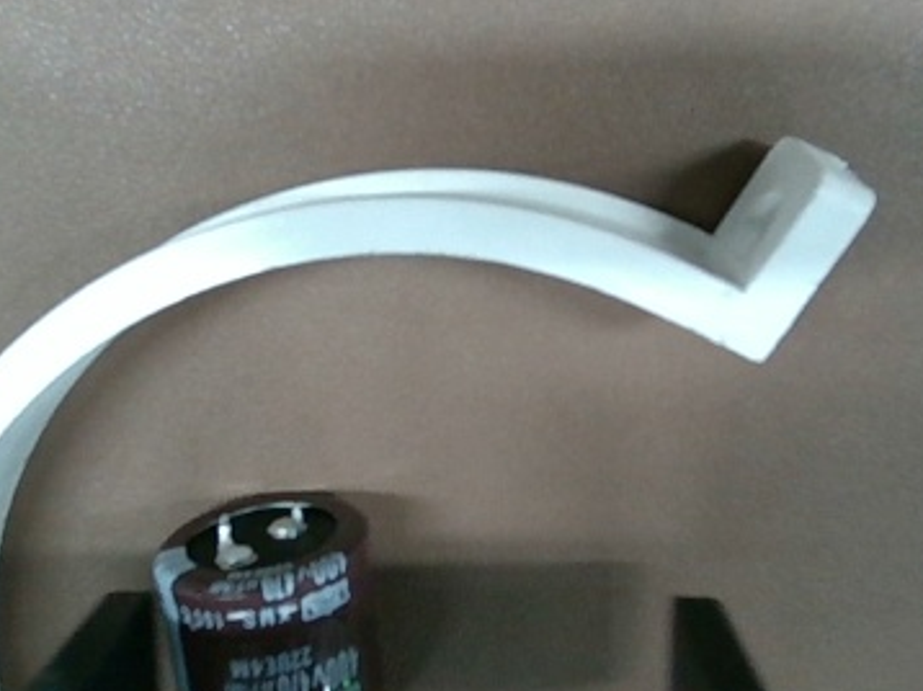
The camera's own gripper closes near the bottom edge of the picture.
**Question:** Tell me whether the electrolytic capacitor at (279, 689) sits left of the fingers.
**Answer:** Yes

